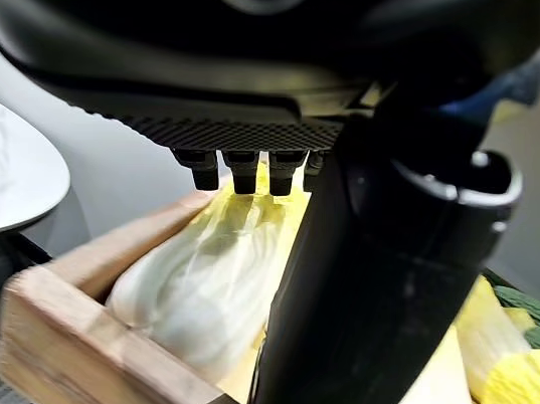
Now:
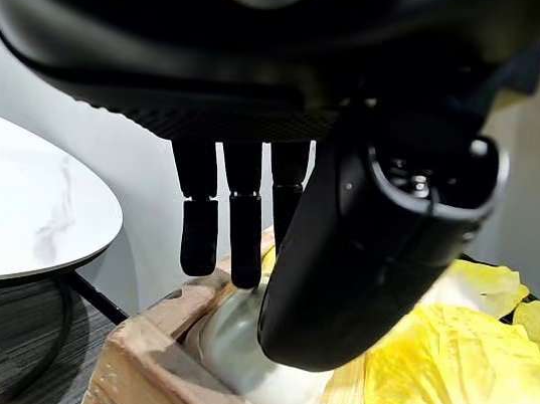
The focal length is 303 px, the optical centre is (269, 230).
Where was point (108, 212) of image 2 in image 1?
[53, 170]
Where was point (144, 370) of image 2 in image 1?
[48, 319]
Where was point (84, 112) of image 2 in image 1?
hidden
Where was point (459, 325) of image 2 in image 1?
hidden
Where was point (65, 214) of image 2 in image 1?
[4, 174]
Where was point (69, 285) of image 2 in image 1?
[19, 250]
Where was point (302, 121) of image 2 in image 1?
on the gripper
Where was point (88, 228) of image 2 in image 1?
[31, 189]
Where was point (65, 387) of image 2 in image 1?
hidden
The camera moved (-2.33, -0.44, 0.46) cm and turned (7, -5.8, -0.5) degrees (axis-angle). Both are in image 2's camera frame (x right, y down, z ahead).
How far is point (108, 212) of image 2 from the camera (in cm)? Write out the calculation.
Match in image 1: (53, 170)
Lens distortion: small
Corrected for the turn = (53, 170) rotated by (-7, 5.8, 0.5) degrees = (100, 209)
Disparity in x = 100 - 108 = -8 px, too small to triangulate
Depth ≈ 72.7 cm
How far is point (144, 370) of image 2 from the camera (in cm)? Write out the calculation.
Match in image 1: (48, 319)
Lens distortion: small
Corrected for the turn = (48, 319) rotated by (-7, 5.8, 0.5) degrees = (83, 352)
Disparity in x = 83 - 144 = -61 px
Pixels from centre = 83 - 269 = -186 px
Depth = (focal length · move right - pixels from centre · move ahead) / disparity = (303 · (-2.33) - (-186) · 0.46) / (-61) = (-705.99 - (-85.56)) / (-61) = -620.43 / (-61) = 10.2 cm
